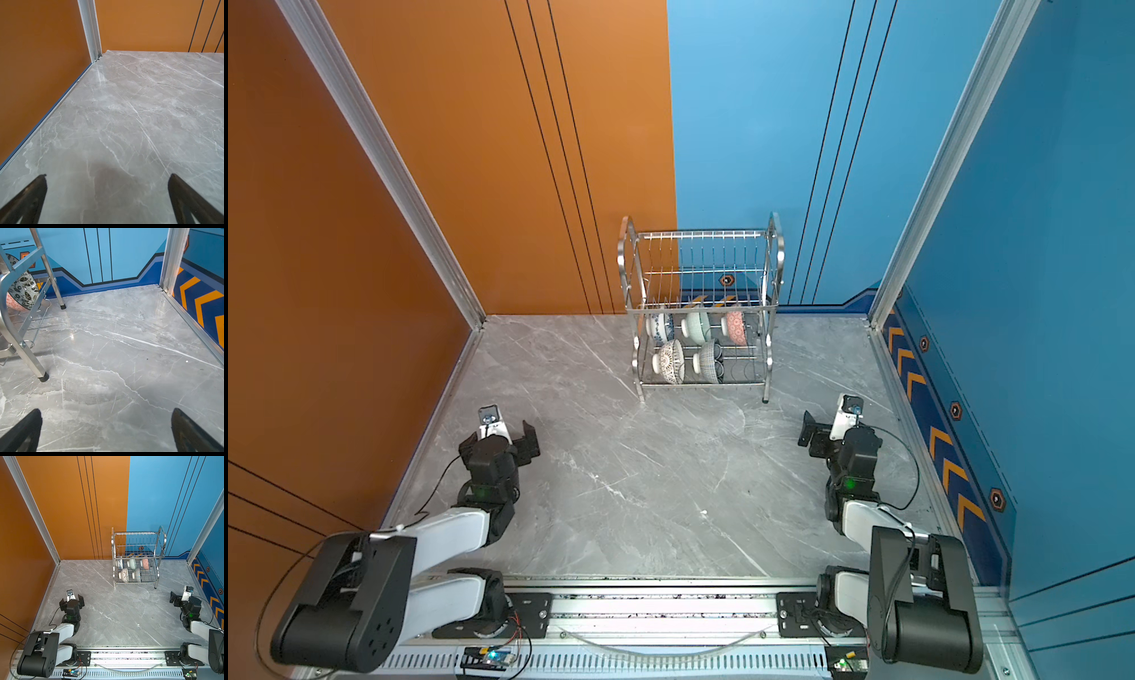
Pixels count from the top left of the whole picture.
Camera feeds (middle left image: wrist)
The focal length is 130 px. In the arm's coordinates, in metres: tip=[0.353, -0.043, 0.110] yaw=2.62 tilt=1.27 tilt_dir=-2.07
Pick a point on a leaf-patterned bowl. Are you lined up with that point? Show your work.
Leaf-patterned bowl: at (20, 288)
Spot straight below the gripper: (114, 446)
Gap right in the image ≈ -0.225 m
Gap up in the image ≈ 0.295 m
Image right, in the arm's axes = (cos(yaw), sin(yaw)) = (cos(2.62), sin(2.62)) = (-0.867, 0.498)
Image up, in the arm's axes = (-sin(yaw), cos(yaw)) = (-0.498, -0.867)
Move = gap right × image right + gap up × image up = -0.225 × (-0.867, 0.498) + 0.295 × (-0.498, -0.867) = (0.048, -0.368) m
New position = tip + move = (0.353, -0.043) + (0.048, -0.368) = (0.401, -0.411) m
Length of the move = √(0.048² + (-0.368)²) = 0.371 m
Lined up (within 0.02 m)? 0.371 ≥ 0.02, so no
